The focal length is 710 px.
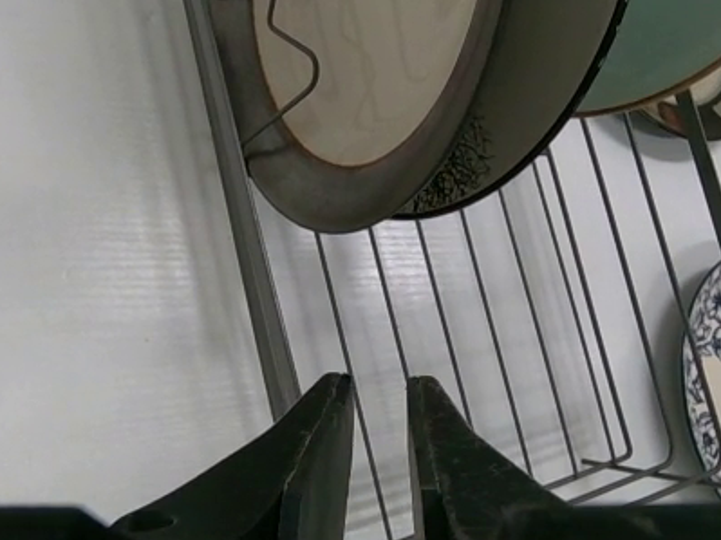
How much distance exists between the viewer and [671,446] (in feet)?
1.330

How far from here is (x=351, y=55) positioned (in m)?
0.288

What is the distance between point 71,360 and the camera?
0.315m

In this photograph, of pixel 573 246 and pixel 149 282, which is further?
pixel 573 246

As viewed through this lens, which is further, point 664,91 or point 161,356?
point 161,356

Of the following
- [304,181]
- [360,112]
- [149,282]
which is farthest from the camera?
[149,282]

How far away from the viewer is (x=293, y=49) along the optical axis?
0.320 metres

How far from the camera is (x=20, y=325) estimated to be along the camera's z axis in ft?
1.021

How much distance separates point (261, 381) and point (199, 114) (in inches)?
5.52

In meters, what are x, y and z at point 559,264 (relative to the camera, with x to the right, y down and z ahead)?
(0.126, -0.003, 0.442)

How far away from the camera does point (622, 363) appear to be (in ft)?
1.455

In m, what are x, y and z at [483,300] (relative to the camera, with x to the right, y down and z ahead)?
(0.072, 0.018, 0.409)

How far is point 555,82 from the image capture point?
25.0 centimetres

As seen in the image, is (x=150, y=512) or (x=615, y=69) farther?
(x=615, y=69)

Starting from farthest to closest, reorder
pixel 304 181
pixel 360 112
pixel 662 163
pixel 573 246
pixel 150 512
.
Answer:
pixel 662 163
pixel 573 246
pixel 304 181
pixel 360 112
pixel 150 512

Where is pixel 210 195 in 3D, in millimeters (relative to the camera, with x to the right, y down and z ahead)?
(-75, -37, 362)

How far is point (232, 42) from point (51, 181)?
0.360 feet

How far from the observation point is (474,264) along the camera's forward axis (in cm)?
41.2

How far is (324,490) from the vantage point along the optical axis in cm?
10.6

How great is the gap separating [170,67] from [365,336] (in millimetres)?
170

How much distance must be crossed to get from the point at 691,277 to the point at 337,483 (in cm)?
44.3

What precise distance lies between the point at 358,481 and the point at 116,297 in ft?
0.481

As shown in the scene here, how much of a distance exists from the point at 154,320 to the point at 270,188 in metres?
0.082
